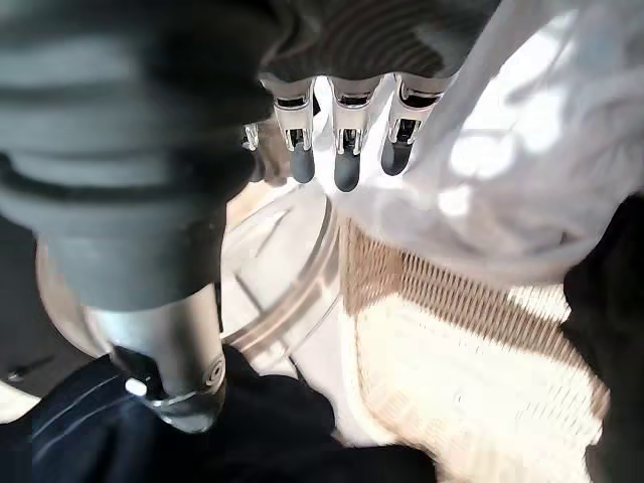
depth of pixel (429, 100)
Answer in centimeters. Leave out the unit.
11.6
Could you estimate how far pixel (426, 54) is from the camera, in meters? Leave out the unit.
0.077
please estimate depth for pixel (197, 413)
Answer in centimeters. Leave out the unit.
9.3
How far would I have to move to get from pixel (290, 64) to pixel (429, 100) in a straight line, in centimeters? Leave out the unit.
6.5
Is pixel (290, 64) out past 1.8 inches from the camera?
yes
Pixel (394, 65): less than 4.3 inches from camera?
yes
